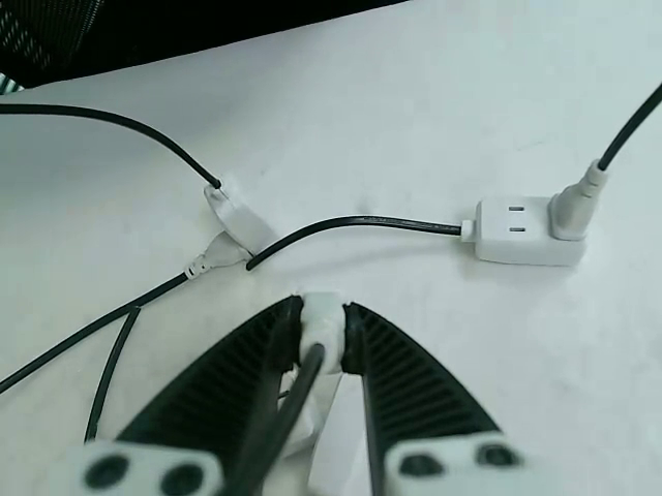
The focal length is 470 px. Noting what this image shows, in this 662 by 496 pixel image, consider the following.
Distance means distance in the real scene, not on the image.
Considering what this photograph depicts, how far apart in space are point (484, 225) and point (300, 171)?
119 mm

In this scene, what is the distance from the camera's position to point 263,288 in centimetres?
26.1

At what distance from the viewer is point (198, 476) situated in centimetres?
7.3

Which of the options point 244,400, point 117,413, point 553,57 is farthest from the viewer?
point 553,57

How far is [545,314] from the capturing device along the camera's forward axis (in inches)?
8.62

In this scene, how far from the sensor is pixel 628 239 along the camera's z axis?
0.23m

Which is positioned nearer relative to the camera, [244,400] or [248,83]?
[244,400]

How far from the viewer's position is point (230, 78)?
36.0 cm

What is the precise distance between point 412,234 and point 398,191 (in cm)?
3.1

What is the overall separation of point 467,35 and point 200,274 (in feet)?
0.78

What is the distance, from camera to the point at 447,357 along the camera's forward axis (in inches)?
8.68

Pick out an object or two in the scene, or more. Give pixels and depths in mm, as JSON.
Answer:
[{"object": "small white plug", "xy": [323, 318], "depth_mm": 127}]

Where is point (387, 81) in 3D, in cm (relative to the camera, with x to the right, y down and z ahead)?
(4.2, -10.9, 32.0)

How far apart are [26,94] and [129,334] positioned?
28.6 centimetres

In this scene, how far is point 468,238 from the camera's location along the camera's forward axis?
0.24m

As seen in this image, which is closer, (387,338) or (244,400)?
(244,400)

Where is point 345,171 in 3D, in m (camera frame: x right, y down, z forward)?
(0.013, -0.043, 0.289)

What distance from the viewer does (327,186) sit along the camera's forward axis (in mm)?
286
